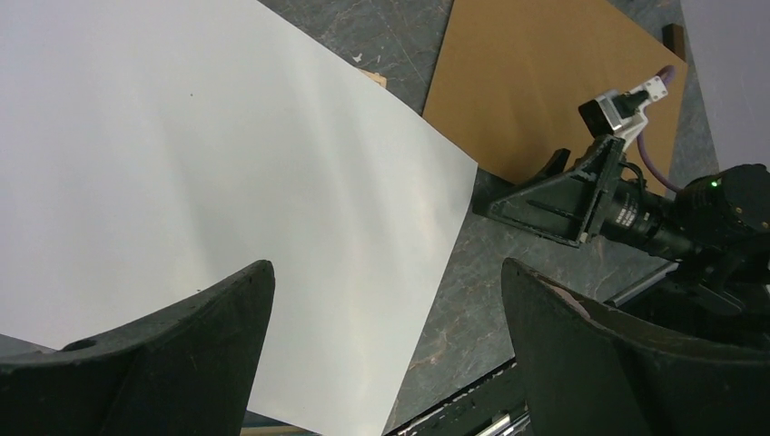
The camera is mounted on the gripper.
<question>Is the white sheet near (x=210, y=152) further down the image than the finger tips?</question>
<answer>No.</answer>
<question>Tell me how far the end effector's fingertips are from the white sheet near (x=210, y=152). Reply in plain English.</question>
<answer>It's 0.233 m.</answer>
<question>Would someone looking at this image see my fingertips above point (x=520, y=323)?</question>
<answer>Yes.</answer>
